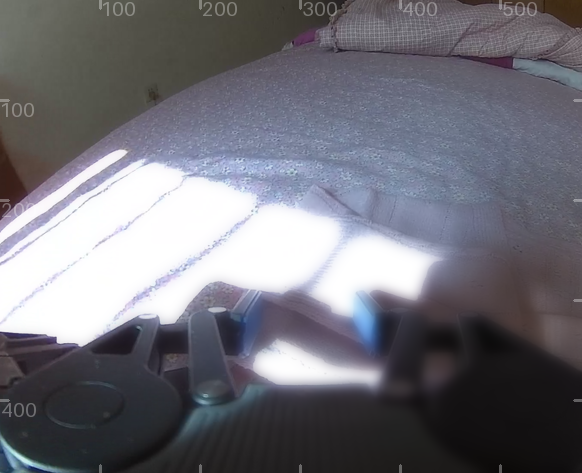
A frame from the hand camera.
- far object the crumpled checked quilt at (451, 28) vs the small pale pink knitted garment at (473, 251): crumpled checked quilt
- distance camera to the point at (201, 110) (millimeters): 558
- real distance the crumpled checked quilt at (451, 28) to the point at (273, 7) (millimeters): 1943
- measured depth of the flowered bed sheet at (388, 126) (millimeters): 404
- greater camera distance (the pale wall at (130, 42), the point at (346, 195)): pale wall at (130, 42)
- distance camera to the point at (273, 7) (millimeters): 2019
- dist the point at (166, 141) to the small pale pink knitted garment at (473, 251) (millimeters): 464
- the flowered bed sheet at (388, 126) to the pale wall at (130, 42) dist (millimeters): 1722
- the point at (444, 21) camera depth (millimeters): 632
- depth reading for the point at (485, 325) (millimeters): 77
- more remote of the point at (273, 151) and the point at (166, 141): point at (166, 141)
